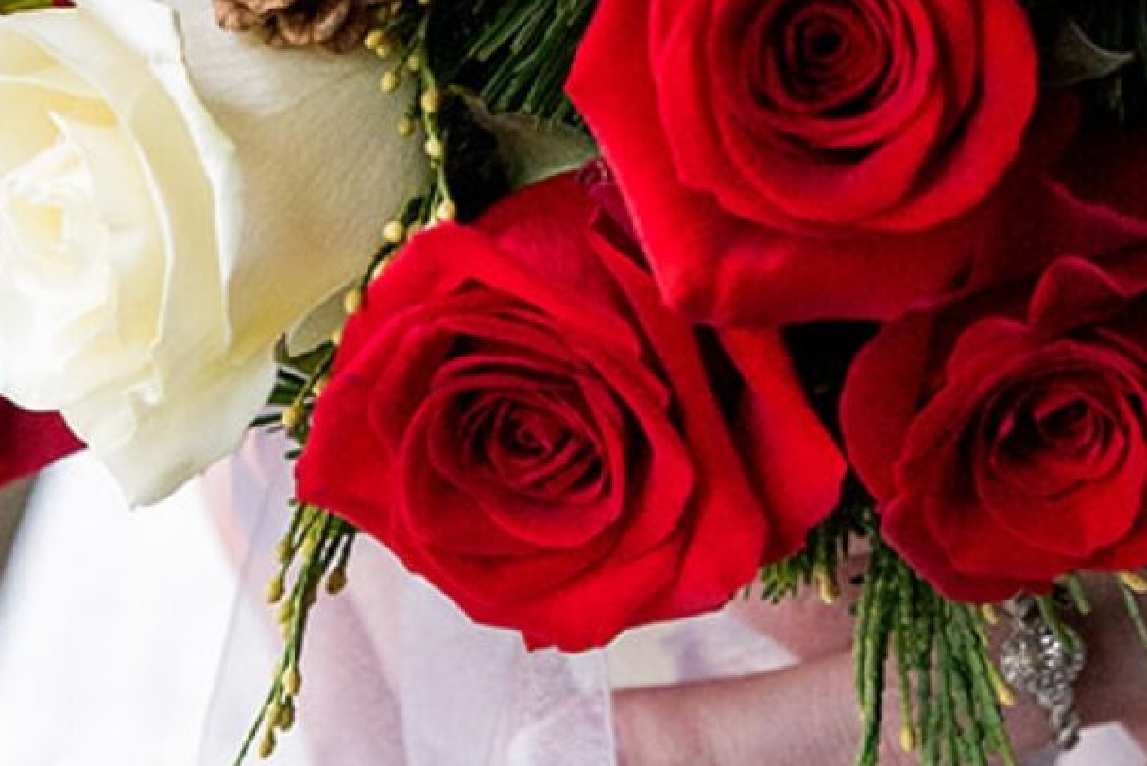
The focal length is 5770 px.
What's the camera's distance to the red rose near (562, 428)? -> Around 711 millimeters.
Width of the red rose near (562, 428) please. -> Around 62 millimeters.
